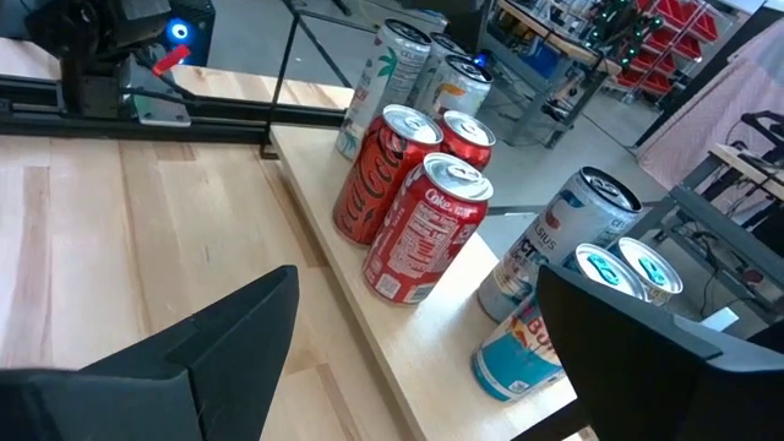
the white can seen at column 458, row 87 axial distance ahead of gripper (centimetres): 32.5
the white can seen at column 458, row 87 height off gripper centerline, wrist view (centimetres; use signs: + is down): -3.7
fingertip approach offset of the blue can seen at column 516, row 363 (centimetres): 13.8
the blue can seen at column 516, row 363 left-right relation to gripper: right
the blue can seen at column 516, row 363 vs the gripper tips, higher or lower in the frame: lower
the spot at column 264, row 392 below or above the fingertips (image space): below
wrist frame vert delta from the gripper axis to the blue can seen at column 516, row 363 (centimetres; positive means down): +14.6
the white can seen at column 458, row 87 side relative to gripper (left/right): right
